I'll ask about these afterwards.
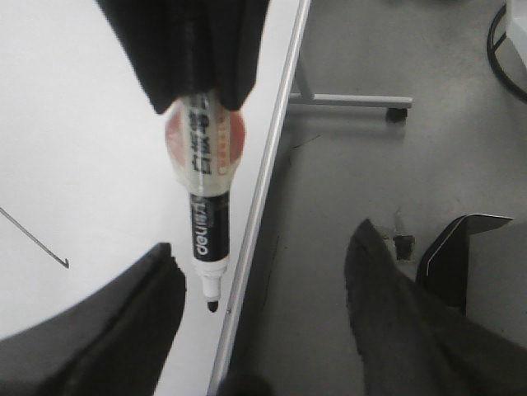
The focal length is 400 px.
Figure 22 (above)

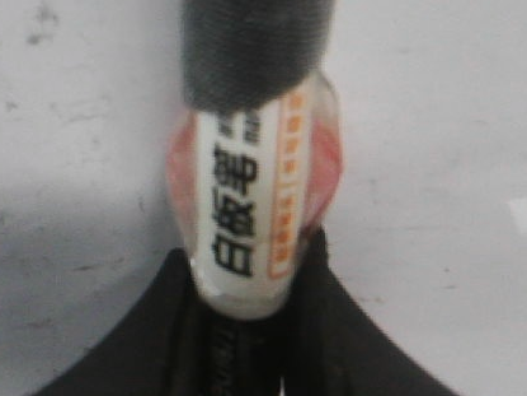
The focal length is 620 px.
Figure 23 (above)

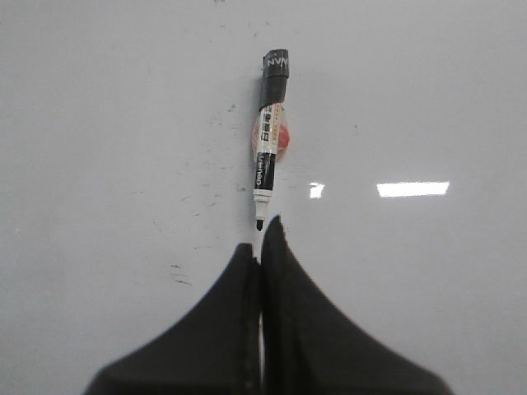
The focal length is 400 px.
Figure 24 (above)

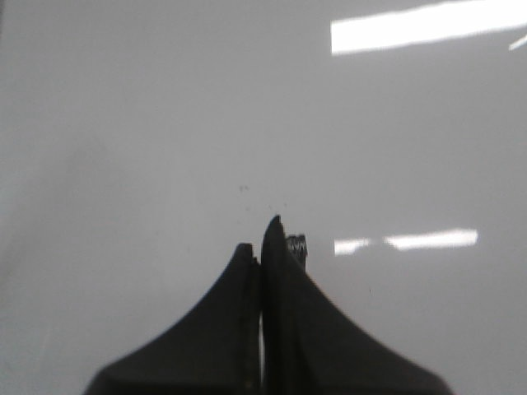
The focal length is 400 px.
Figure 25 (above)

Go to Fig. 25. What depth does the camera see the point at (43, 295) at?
Somewhere near 16.0 inches.
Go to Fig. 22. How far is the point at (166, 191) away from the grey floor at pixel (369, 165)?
Best guess: 33.8 inches.
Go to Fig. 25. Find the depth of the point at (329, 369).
It's roughly 2.4 inches from the lens.
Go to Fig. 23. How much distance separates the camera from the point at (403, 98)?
Close to 4.3 inches.
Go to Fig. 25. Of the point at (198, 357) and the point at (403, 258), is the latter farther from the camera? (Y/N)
Y
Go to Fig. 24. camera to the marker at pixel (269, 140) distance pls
About 11.7 inches from the camera.
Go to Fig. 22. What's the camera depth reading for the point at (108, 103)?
Looks like 14.2 inches.
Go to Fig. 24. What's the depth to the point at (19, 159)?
It's 13.3 inches away.
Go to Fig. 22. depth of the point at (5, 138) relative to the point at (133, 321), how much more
The point at (5, 138) sits 9.6 inches further back.
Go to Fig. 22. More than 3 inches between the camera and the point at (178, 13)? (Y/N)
Y
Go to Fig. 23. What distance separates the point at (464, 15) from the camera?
Maybe 4.0 inches.
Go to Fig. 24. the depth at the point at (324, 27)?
Depth: 13.3 inches.
